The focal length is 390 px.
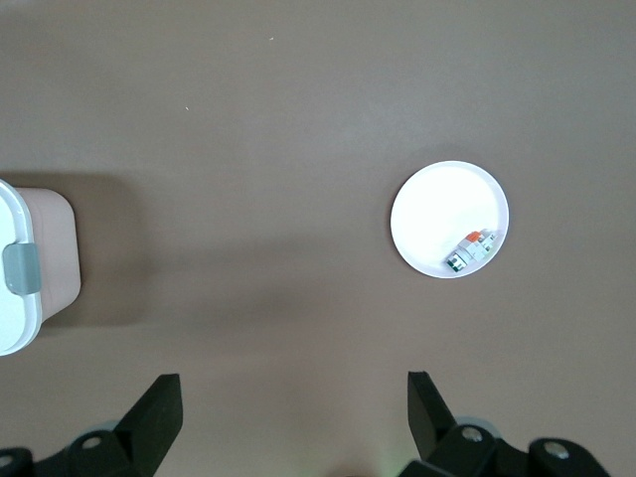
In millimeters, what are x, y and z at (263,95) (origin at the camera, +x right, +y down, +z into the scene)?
(-87, -222, 590)

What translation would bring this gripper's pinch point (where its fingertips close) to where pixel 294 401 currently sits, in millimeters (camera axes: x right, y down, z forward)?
(-34, 224, 507)

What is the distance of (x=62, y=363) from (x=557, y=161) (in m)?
0.89

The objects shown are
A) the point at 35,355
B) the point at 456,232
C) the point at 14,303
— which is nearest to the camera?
the point at 14,303

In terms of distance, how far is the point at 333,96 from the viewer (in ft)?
1.93

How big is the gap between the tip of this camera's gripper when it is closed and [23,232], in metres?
0.48

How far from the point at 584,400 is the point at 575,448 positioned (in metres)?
0.73

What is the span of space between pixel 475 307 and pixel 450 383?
141 mm

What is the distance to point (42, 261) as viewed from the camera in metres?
0.51

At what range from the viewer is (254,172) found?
23.95 inches

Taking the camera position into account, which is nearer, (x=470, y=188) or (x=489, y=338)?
(x=470, y=188)

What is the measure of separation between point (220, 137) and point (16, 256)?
1.024 ft

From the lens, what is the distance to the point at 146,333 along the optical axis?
654 mm

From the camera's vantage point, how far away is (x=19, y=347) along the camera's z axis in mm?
496

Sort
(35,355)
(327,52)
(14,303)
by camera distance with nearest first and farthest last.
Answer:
(14,303) < (327,52) < (35,355)

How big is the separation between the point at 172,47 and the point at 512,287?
660mm

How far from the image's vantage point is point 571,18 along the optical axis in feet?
1.86

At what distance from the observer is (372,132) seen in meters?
0.60

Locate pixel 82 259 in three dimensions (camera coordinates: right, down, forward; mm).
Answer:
(-394, 33, 633)

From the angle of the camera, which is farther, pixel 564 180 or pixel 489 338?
pixel 489 338

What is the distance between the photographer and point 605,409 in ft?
2.19

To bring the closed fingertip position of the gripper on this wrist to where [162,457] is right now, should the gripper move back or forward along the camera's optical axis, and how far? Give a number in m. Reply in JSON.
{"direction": "back", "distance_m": 0.035}

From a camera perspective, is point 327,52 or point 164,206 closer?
point 327,52

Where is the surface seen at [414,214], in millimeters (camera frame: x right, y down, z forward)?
(150, -41, 611)

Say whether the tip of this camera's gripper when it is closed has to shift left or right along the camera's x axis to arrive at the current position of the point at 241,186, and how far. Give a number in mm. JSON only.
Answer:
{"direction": "left", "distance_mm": 114}

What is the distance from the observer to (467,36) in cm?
57.2

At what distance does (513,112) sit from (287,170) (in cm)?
36.1
